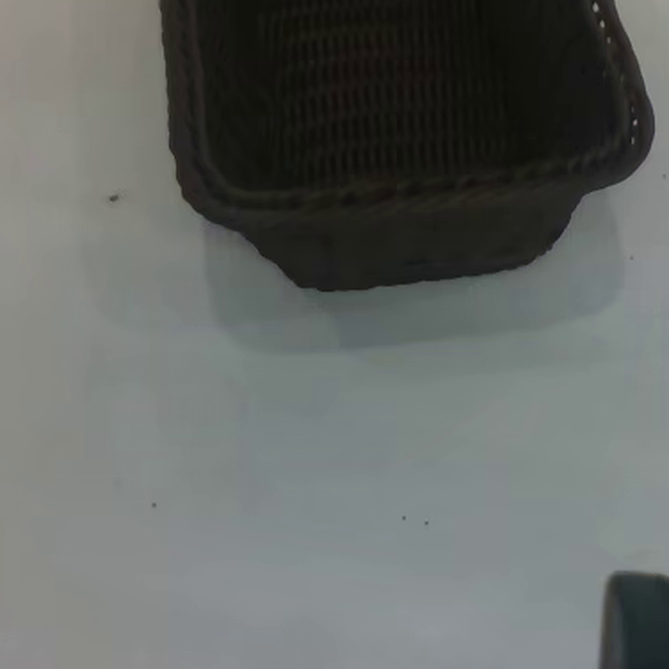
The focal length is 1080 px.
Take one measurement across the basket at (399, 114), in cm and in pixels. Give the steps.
Real size ~ 19.2 cm
Opposite edges: (169, 118), (652, 118)
Apparent size = 652 - 169 = 483 px
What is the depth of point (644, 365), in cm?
50.1
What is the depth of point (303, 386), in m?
0.493
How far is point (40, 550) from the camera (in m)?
0.452
